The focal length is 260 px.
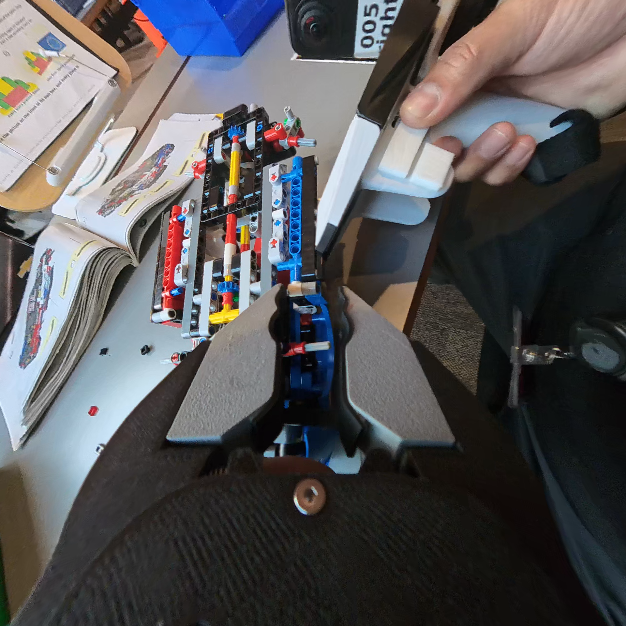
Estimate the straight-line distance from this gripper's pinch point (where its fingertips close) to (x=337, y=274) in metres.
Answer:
0.073

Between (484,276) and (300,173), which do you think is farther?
(484,276)

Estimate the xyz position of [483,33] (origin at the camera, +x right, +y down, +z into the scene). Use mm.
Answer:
(76, -124, 117)

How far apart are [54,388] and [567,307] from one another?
0.509 meters

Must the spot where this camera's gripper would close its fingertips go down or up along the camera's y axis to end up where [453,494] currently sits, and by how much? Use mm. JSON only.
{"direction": "down", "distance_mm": 51}

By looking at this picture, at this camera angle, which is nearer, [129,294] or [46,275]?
[129,294]

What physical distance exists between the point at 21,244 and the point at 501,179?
0.677 meters

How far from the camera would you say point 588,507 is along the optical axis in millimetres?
164

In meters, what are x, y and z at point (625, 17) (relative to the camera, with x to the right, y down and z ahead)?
(0.134, -0.127, 0.113)

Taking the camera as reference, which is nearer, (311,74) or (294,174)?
(294,174)

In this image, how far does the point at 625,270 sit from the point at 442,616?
19.9 centimetres

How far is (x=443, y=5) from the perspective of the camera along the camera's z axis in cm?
12.9

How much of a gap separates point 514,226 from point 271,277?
258 millimetres

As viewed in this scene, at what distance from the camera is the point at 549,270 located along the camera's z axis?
0.236 m

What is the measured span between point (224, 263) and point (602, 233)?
0.282m

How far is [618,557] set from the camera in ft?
0.503

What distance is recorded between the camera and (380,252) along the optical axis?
0.211m

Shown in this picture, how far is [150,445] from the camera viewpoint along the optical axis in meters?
0.062

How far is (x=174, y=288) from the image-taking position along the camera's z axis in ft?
0.646

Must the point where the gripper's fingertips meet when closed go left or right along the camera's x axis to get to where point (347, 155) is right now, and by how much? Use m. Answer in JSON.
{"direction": "right", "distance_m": 0.018}

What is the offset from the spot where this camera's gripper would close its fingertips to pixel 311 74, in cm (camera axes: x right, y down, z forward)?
(-0.2, -29.7, 19.1)

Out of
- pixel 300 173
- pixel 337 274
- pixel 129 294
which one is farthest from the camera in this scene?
pixel 129 294

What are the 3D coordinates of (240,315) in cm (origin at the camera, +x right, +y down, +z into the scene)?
(-3.0, 0.1, 10.7)

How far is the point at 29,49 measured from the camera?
15.96 inches

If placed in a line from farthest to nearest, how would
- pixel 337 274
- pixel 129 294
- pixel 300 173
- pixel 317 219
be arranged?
pixel 129 294
pixel 337 274
pixel 300 173
pixel 317 219

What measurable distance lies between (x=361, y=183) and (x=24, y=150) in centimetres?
55.6

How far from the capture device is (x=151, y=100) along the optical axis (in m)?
0.565
